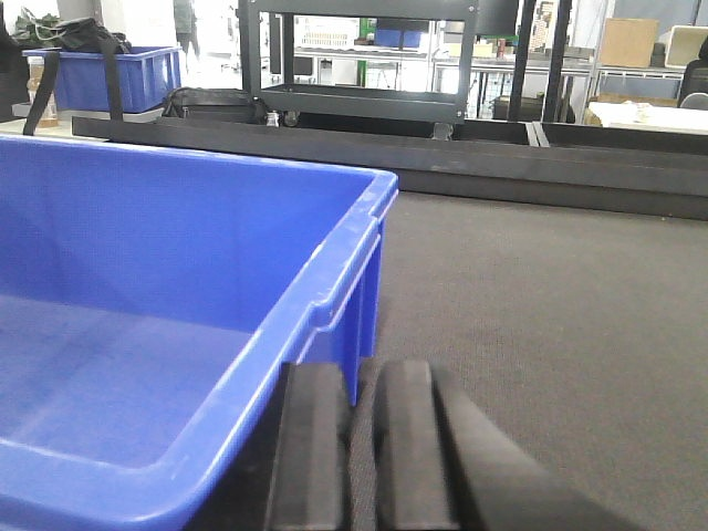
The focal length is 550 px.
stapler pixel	Not found
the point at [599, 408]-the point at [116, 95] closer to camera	The point at [599, 408]
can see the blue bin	Yes
